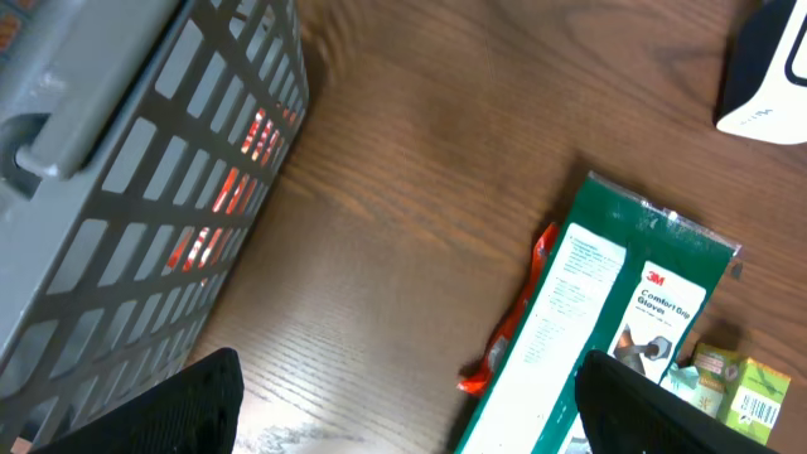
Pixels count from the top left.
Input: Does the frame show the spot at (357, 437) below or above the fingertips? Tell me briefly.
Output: In the frame, the spot at (357, 437) is below the fingertips.
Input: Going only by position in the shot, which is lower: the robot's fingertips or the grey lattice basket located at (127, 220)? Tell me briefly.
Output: In the shot, the robot's fingertips appear lower than the grey lattice basket located at (127, 220).
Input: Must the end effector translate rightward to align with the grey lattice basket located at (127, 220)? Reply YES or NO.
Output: NO
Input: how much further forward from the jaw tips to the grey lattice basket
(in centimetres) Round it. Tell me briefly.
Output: Close to 6 cm.
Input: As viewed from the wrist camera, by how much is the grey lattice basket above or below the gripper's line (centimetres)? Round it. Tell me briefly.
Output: It's 1 cm up.
